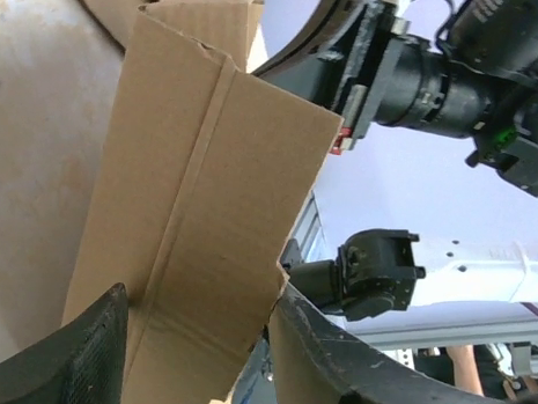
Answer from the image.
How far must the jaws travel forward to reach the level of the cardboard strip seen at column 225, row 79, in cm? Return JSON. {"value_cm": 2.9}
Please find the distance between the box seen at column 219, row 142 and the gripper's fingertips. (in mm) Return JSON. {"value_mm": 45}
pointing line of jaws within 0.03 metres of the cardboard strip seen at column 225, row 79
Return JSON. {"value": false}
